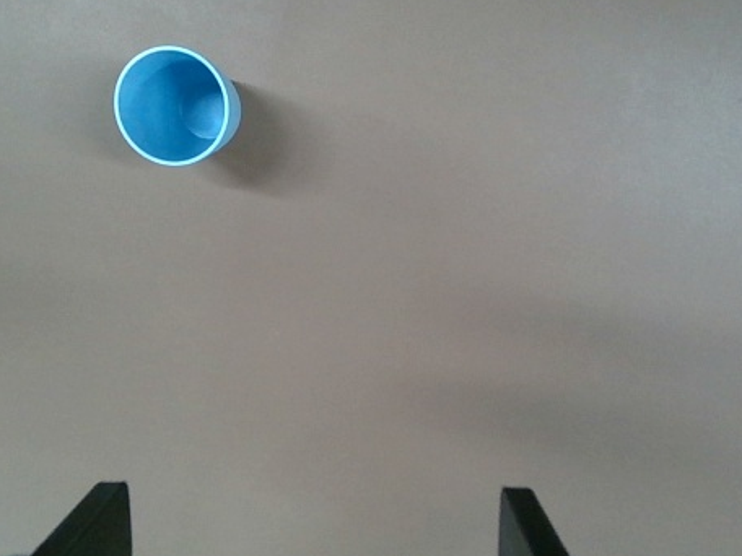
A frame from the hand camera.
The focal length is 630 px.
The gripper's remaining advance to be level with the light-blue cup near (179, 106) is 37.8 centimetres.
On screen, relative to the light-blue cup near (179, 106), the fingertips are lower.
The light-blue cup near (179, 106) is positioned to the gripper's left.
